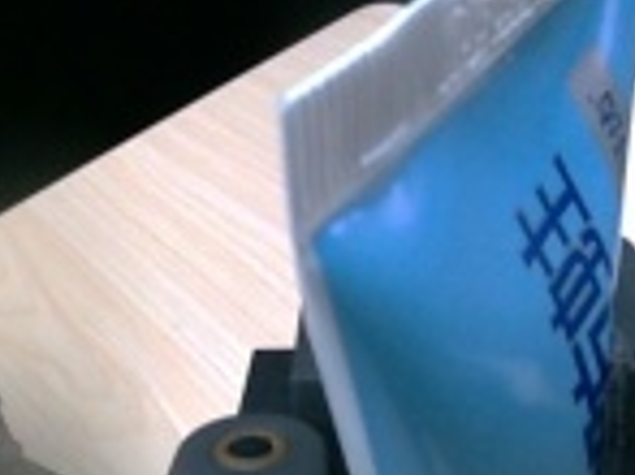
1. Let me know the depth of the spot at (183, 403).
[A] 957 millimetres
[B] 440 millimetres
B
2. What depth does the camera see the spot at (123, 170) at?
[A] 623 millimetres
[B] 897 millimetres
A
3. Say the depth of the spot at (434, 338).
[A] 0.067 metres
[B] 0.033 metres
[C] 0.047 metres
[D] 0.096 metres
A
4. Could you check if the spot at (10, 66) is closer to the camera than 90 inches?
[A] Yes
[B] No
A
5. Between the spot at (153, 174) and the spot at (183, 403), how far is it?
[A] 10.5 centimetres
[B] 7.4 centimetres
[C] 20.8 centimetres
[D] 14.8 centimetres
C
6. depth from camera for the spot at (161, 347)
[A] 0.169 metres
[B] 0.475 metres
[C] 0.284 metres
B
